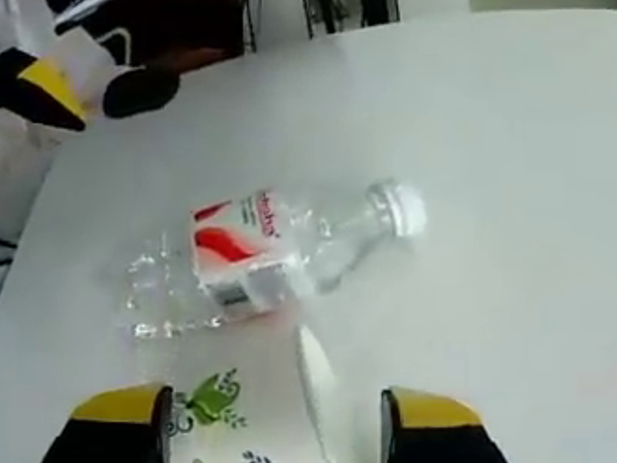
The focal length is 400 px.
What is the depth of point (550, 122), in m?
0.243
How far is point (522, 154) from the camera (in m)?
0.233
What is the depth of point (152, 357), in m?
0.213
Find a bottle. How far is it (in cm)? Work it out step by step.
Position in the image: (249, 254)
Endpoints: (255, 192), (288, 301)
Size in pixels = sqrt((288 - 255)^2 + (301 - 192)^2) = 114 px
Real size ≈ 5.5 cm
Depth = focal length * real size / size in pixels = 400 * 5.5 / 114 = 19.3 cm
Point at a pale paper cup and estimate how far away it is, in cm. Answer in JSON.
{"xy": [262, 422], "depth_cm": 11.6}
